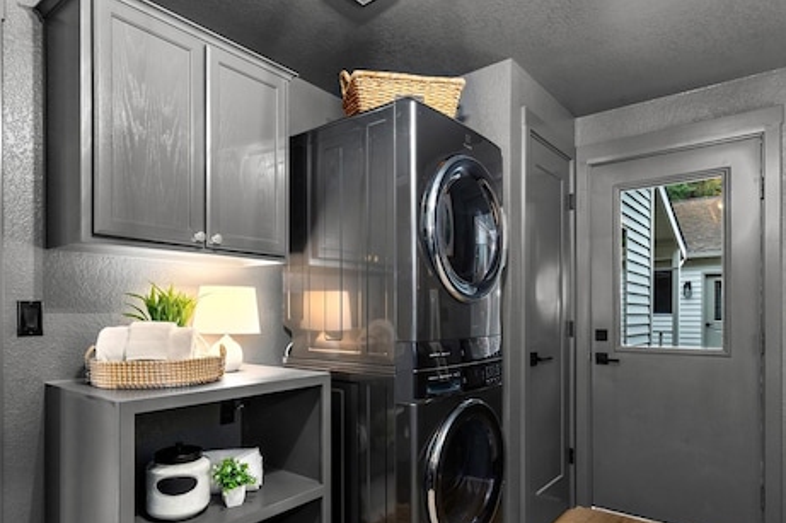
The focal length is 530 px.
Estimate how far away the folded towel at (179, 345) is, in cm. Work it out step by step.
Opposite edges: (181, 326), (181, 360)
Actual size ≈ 10.5 cm
Size in the image = 360 - 326 = 34 px
Distance = focal length * actual size / size in the image = 530 * 10.5 / 34 = 163.7 cm
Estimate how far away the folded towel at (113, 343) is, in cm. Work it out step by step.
Opposite edges: (111, 326), (111, 361)
Actual size ≈ 10.7 cm
Size in the image = 361 - 326 = 35 px
Distance = focal length * actual size / size in the image = 530 * 10.7 / 35 = 162.0 cm
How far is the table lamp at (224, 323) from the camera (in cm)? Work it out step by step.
Opposite edges: (226, 285), (226, 371)
Actual size ≈ 33.2 cm
Size in the image = 371 - 285 = 86 px
Distance = focal length * actual size / size in the image = 530 * 33.2 / 86 = 204.6 cm
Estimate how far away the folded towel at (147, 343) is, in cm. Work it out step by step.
Opposite edges: (124, 359), (175, 325)
Actual size ≈ 18.8 cm
Size in the image = sqrt((175 - 124)^2 + (359 - 325)^2) = 61 px
Distance = focal length * actual size / size in the image = 530 * 18.8 / 61 = 163.3 cm
